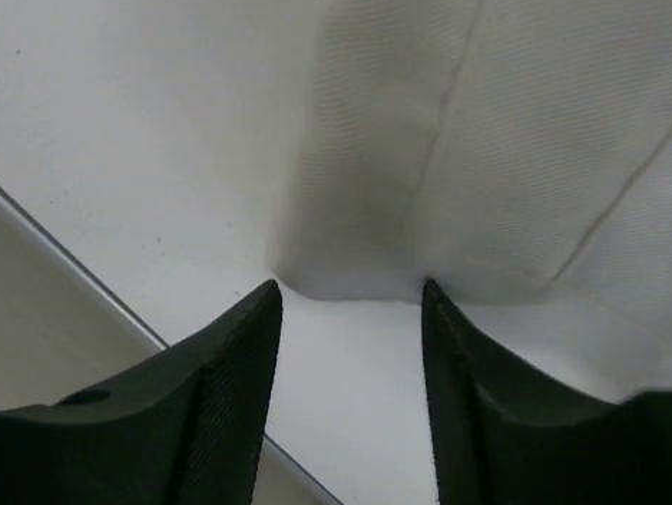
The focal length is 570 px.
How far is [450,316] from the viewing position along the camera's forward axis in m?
0.115

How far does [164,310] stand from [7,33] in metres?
0.099

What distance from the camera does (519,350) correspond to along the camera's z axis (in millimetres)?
157

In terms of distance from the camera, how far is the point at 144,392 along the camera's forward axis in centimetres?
7.9

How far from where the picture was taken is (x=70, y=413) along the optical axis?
66 mm

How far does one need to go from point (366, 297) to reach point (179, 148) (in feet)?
0.211

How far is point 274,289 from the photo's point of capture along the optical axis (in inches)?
5.41

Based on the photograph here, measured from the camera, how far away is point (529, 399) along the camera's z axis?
73mm

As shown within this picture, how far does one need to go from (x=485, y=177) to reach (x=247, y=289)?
8.6 cm

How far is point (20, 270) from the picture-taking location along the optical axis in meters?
0.246

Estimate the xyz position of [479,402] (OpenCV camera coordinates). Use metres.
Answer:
(0.019, 0.019, 0.073)

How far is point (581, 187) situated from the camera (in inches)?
4.51

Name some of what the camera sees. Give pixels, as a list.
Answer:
- thin grey metal rail (43,237)

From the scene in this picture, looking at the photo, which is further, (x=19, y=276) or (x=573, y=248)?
(x=19, y=276)

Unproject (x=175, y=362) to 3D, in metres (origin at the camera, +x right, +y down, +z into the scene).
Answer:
(-0.026, 0.018, 0.093)

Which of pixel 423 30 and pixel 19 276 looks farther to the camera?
pixel 19 276

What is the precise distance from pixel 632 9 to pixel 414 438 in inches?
6.47

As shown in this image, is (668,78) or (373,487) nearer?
(668,78)
